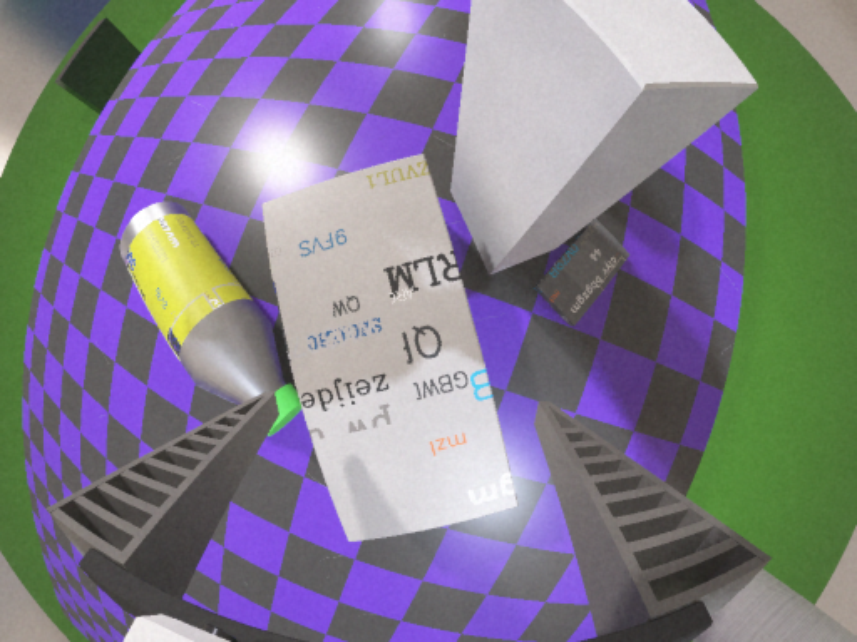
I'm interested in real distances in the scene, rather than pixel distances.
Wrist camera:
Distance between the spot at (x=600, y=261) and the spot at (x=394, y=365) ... 15.0 cm
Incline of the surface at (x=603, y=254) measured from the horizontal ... 0 degrees
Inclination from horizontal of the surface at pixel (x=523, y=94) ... 90 degrees
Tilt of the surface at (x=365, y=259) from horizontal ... 0 degrees
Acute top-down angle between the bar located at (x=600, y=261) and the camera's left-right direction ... 46 degrees
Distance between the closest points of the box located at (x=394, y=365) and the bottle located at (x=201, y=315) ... 1.3 cm
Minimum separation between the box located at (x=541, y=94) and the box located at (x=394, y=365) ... 1.8 cm
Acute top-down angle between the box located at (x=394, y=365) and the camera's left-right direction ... 75 degrees
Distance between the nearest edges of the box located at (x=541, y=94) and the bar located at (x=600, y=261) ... 0.6 cm
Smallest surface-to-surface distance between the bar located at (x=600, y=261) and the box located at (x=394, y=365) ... 5.1 cm
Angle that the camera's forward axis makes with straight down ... 3 degrees
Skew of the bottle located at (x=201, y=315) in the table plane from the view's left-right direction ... 45 degrees
